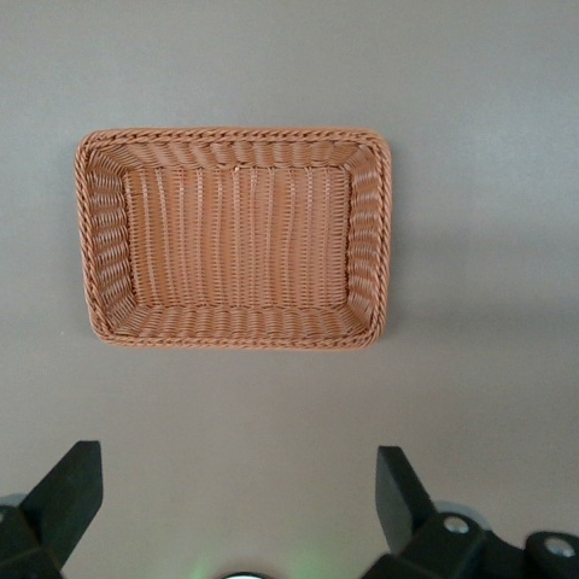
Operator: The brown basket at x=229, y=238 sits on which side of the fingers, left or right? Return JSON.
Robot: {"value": "left"}
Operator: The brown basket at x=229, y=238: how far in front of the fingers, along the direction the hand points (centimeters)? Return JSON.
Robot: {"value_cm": 42.6}
